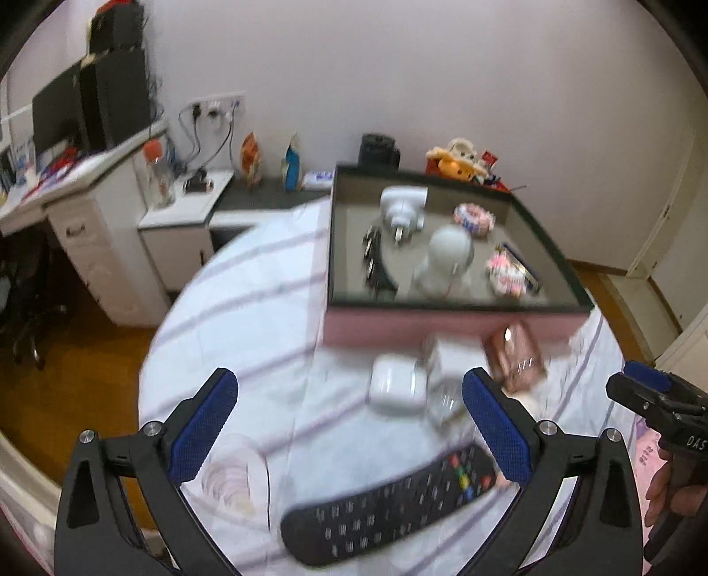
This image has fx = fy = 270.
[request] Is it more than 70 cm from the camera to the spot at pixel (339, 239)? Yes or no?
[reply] no
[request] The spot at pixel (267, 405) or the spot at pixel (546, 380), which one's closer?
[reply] the spot at pixel (267, 405)
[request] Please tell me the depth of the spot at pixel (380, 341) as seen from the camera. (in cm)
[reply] 21.0 cm
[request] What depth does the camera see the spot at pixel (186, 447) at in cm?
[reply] 6.1 cm
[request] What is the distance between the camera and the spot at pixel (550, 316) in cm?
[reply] 19.8 cm
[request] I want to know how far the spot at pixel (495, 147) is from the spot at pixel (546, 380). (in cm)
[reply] 120.8 cm
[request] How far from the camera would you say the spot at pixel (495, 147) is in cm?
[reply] 100.5 cm
